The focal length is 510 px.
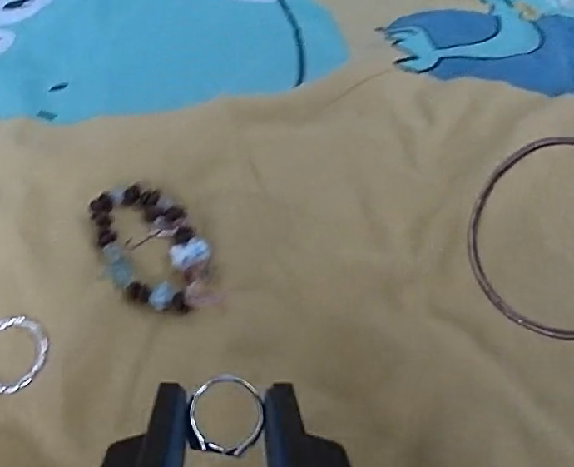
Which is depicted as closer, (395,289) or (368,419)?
(368,419)

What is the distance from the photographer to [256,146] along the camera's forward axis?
0.940 feet

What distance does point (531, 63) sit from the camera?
374 millimetres

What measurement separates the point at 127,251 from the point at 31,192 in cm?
7.6

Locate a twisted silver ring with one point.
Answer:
[12, 366]

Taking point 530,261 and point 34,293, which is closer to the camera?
point 34,293

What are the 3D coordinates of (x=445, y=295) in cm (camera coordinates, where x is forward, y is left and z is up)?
(23.6, -7.6, -2.8)

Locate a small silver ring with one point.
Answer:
(226, 424)

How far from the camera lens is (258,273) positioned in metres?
0.24

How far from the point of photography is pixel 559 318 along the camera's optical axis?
22.8 centimetres

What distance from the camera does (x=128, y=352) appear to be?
20.8 cm

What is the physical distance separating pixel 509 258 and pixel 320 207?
4.07 inches

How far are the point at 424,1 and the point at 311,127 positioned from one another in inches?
9.36

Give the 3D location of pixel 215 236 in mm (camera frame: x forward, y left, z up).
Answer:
(249, 35, -2)

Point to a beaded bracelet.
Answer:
(151,260)

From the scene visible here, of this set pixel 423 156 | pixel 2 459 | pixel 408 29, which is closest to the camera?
pixel 2 459

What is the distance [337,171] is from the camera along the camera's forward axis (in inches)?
11.00

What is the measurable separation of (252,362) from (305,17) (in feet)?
1.00

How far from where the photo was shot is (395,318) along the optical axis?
0.23 meters

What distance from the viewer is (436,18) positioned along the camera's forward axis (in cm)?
40.9
